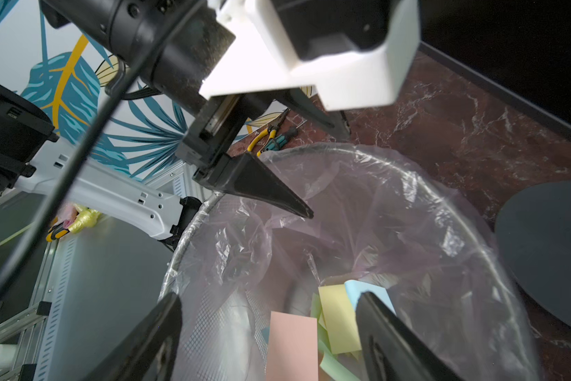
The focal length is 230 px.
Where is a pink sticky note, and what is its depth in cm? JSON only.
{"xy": [292, 361], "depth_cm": 23.2}
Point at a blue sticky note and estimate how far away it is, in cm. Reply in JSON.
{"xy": [354, 287], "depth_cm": 29.2}
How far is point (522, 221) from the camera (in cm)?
33.6
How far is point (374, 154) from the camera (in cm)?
18.8
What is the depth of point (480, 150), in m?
0.418
